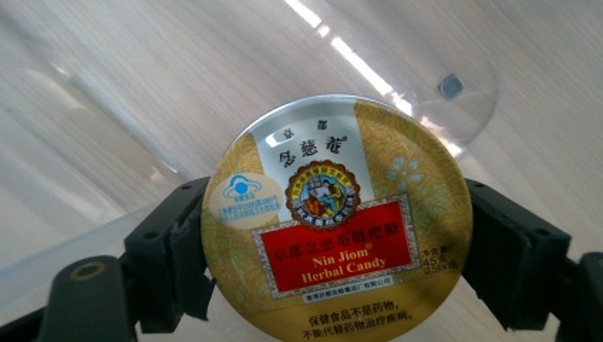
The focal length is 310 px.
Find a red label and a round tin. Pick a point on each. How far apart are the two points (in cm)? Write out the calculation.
Red label: at (315, 257), depth ≈ 7.0 cm
Round tin: at (336, 225), depth ≈ 6.8 cm
Difference across the image ≈ 0.9 cm
Depth difference = 7.0 - 6.8 = 0.2 cm
Straight-line distance = √(difference across the image² + depth difference²) = √(0.9² + 0.2²) = 0.9 cm
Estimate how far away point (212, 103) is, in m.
0.142
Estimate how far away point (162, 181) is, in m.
0.141
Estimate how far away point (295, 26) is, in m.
0.143
